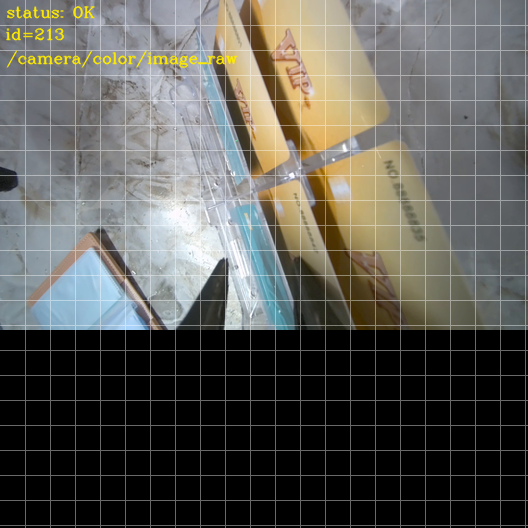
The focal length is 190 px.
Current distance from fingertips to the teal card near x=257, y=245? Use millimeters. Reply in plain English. About 23 millimetres straight-line.
